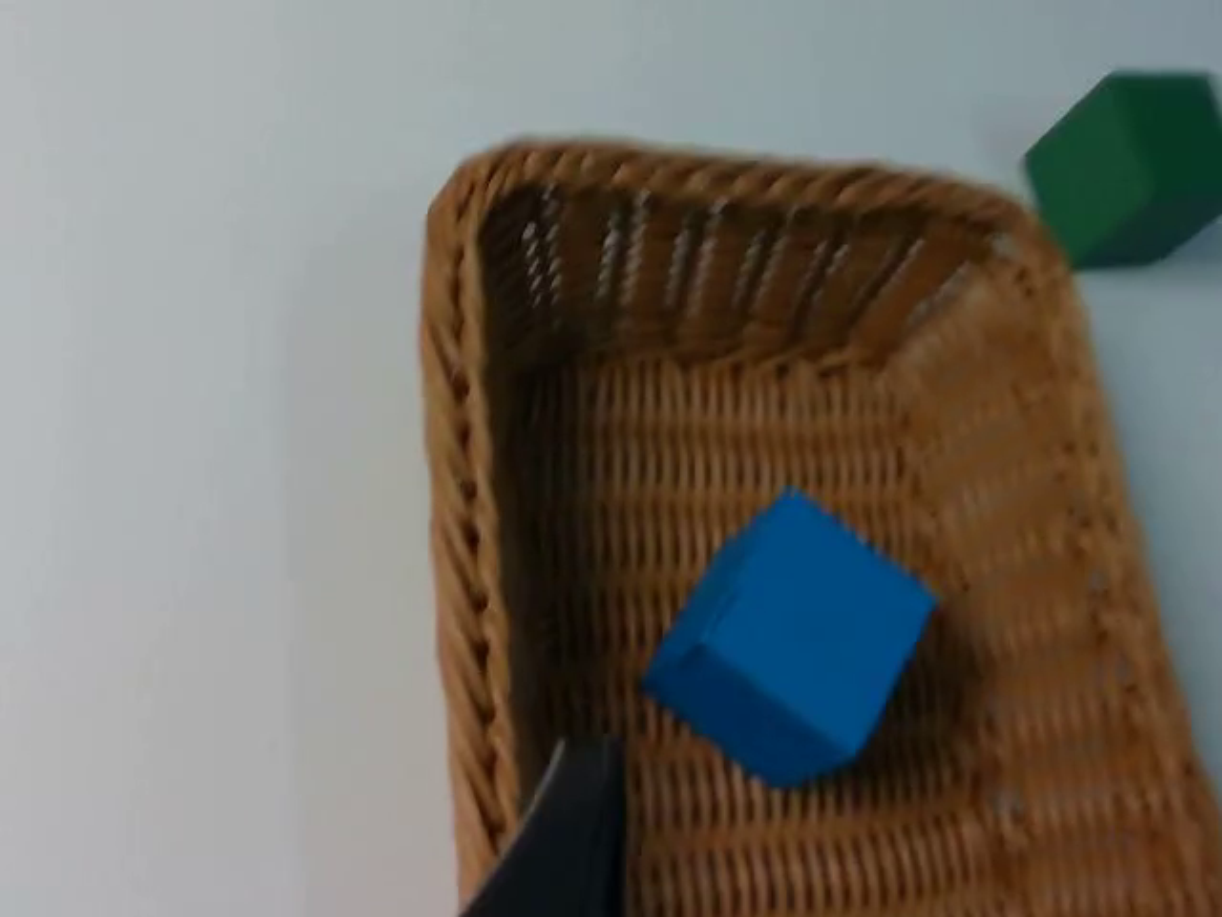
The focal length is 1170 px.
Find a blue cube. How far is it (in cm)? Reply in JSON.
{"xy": [793, 637], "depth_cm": 29.9}
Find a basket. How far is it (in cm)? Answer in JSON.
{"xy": [480, 575], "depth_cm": 28.1}
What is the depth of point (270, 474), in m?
0.339
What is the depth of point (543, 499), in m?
0.351
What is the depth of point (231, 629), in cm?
32.2
